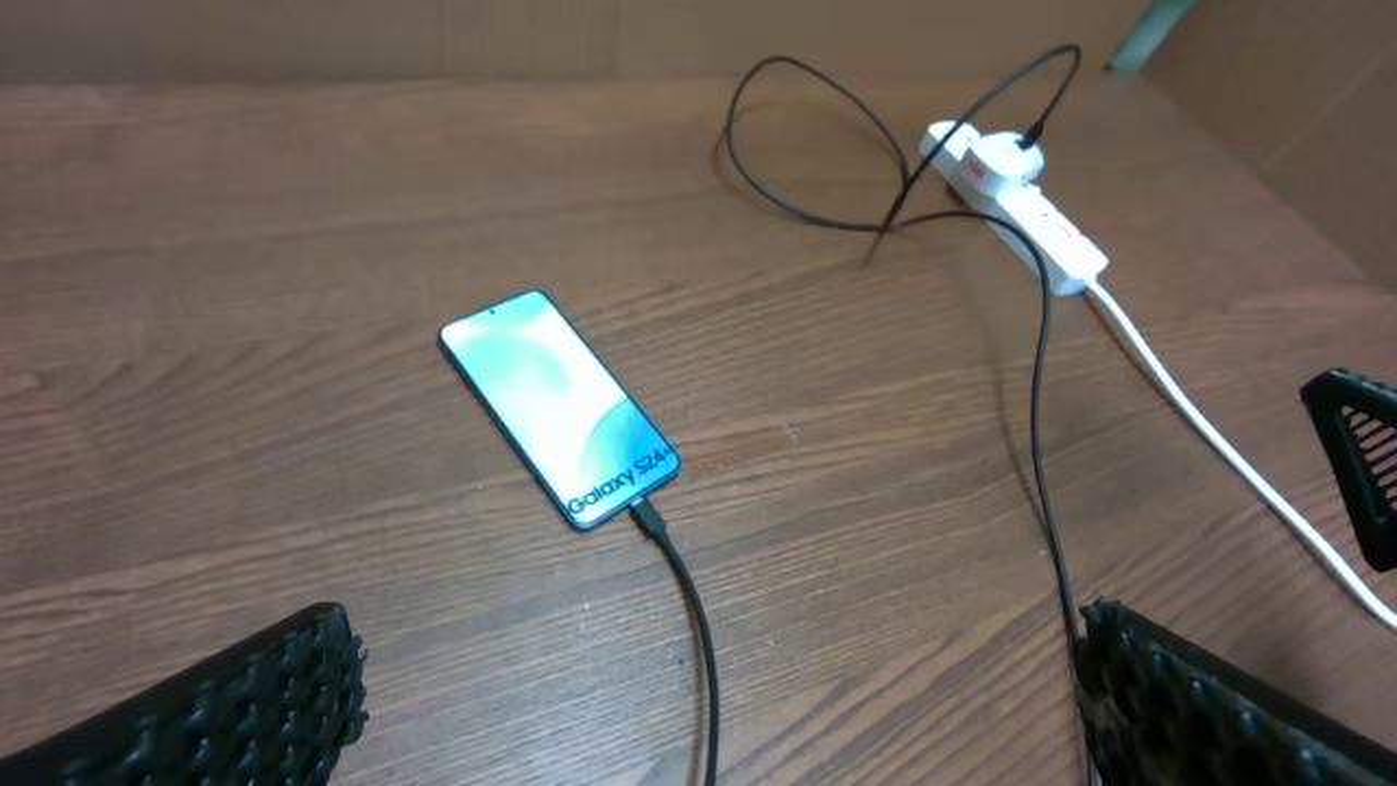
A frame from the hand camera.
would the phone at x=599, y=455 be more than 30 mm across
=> yes
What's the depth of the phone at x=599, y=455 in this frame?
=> The depth is 405 mm.
